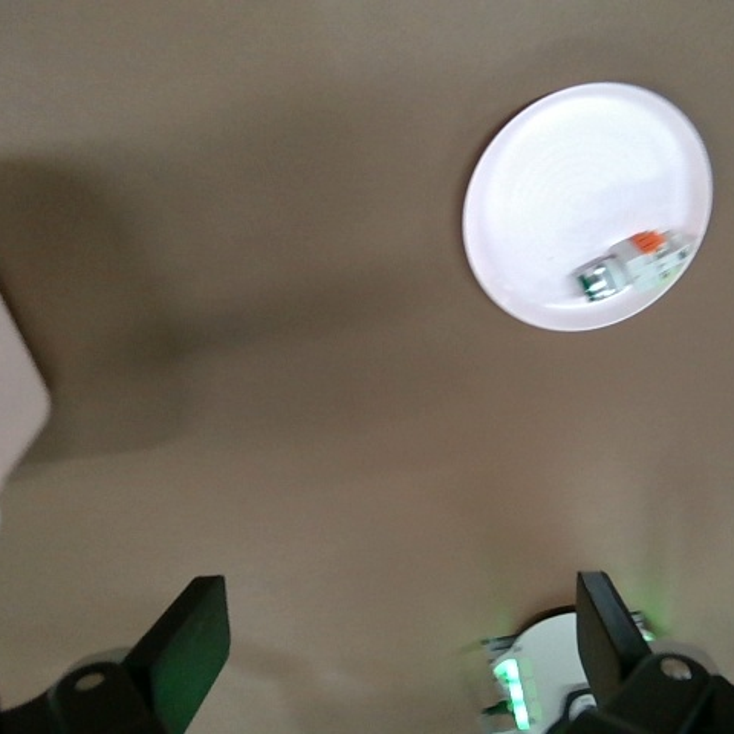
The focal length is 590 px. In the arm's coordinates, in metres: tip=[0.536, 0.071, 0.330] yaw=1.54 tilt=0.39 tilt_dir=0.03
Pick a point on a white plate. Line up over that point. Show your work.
White plate: pixel (598, 164)
Going straight down, the gripper lands at: (410, 236)
Gap right in the image ≈ 0.139 m
Gap up in the image ≈ 0.052 m
Image right, in the arm's axes = (cos(yaw), sin(yaw)) = (cos(1.54), sin(1.54)) = (0.031, 1.000)
Image up, in the arm's axes = (-sin(yaw), cos(yaw)) = (-1.000, 0.031)
Move = gap right × image right + gap up × image up = 0.139 × (0.031, 1.000) + 0.052 × (-1.000, 0.031) = (-0.048, 0.141) m
Goal = tip + move = (0.536, 0.071) + (-0.048, 0.141) = (0.488, 0.212) m
Length of the move = √((-0.048)² + 0.141²) = 0.149 m
Lined up before moving (within 0.02 m)? 0.149 ≥ 0.02, so no
